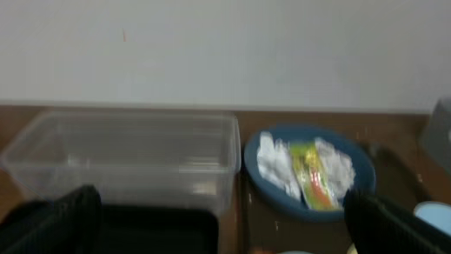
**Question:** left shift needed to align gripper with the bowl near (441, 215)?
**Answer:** Nope

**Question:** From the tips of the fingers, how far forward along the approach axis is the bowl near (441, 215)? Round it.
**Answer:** For the fingertips to be even with the bowl near (441, 215), the arm must advance 0.17m.

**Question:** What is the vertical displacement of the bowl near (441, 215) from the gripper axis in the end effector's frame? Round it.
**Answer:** To bring the jaws onto the bowl near (441, 215) vertically in the wrist view, the gripper should travel 0.19m down.

